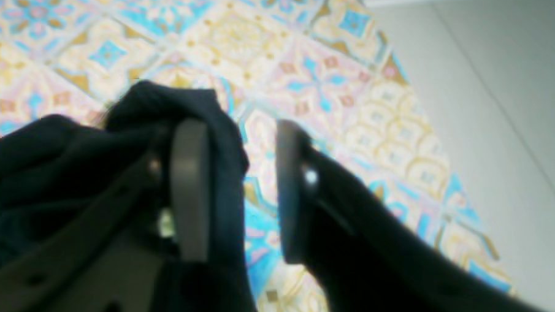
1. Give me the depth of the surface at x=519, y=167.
12.1 in
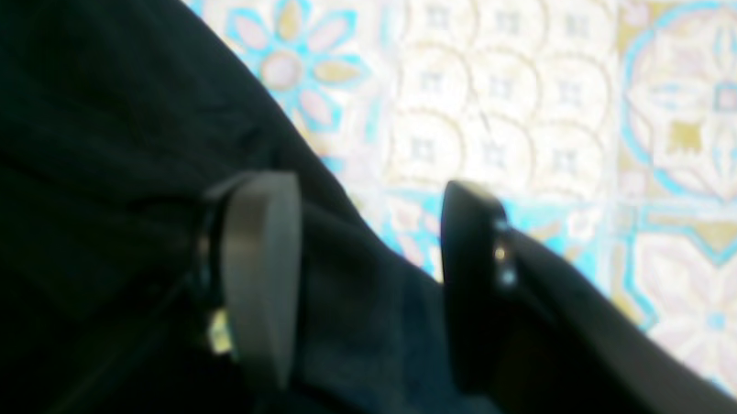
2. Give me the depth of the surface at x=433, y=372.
6.6 in
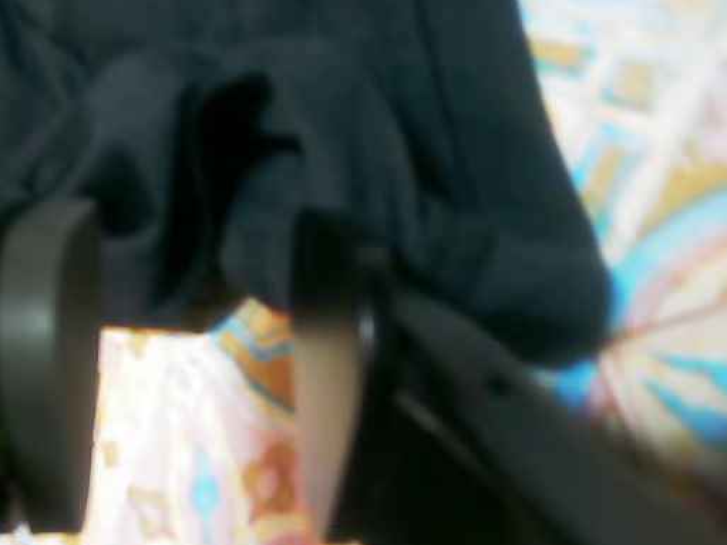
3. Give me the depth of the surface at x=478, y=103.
5.8 in
